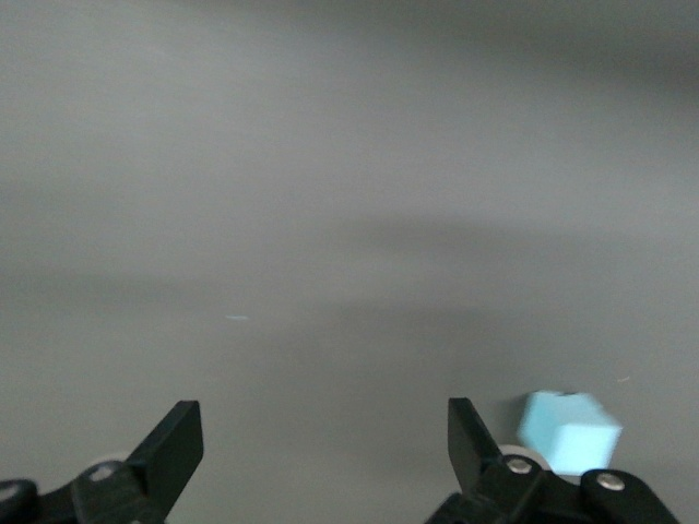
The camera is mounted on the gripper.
**Question:** So is the blue block located at (569, 431) left of the fingers, or right of them?
**Answer:** right

**Question:** Tell me whether the jaws would still fall short of the blue block located at (569, 431) once pushed 0.5 m along their axis.
**Answer:** no

**Question:** In the wrist cam view, is the blue block located at (569, 431) up or down from where the gripper points, and by how much (meters)? Leave out the unit. Positive means up.
**Answer:** -0.125

